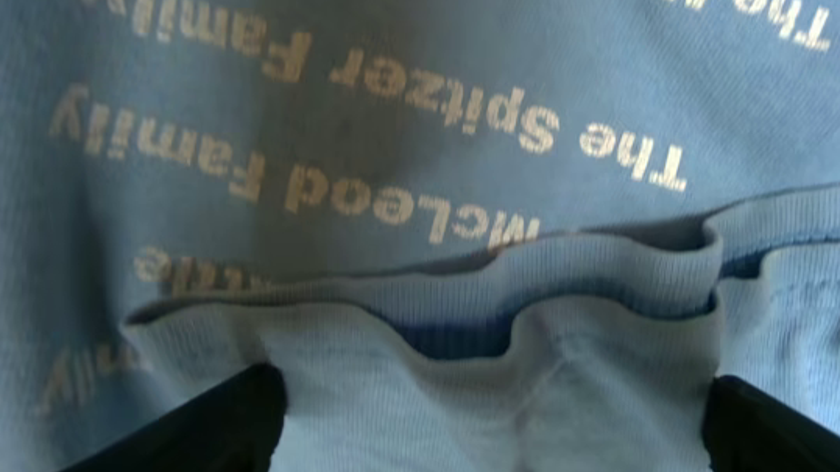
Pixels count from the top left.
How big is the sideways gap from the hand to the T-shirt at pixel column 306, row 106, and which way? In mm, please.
33 mm to the left
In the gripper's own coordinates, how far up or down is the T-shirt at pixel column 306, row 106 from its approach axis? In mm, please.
50 mm up
